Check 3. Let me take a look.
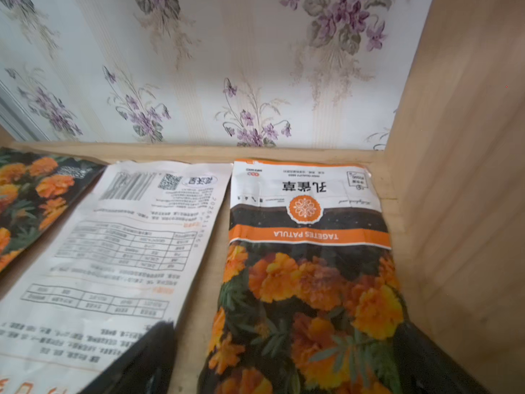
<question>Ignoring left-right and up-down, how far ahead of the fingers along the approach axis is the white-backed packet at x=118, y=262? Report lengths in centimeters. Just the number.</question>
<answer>5.7</answer>
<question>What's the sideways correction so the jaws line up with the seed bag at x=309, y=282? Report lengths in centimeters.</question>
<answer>right: 1.6</answer>
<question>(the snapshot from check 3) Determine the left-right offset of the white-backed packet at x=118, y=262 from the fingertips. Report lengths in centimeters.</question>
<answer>left: 10.3</answer>
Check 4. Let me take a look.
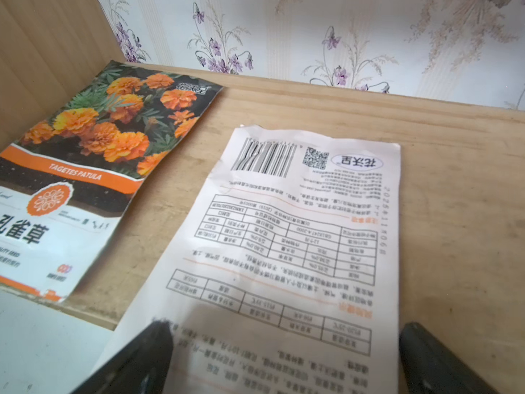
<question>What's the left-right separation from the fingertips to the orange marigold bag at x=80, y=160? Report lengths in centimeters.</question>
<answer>left: 13.2</answer>
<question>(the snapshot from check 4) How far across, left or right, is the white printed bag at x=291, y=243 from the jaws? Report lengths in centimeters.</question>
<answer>right: 0.5</answer>
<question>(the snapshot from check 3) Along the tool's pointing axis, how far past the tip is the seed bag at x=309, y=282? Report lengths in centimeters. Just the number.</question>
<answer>4.0</answer>
